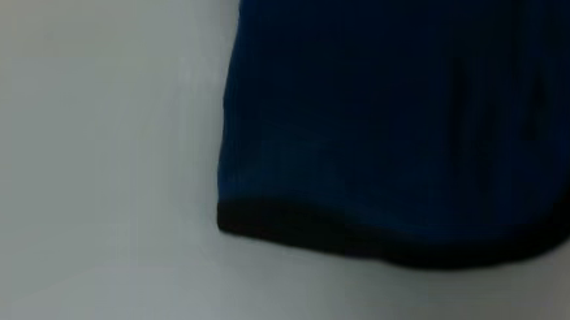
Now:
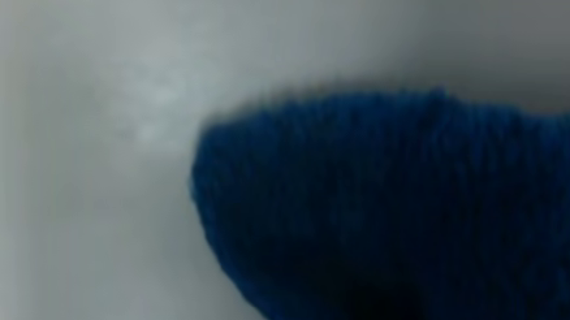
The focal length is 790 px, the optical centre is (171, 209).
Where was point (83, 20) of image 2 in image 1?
out of view
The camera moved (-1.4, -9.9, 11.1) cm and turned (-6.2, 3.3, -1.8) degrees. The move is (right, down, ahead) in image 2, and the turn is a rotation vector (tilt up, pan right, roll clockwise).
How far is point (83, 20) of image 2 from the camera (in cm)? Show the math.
Same point in image 1: out of view, so can't triangulate
Estimated depth ~ 11.8 cm
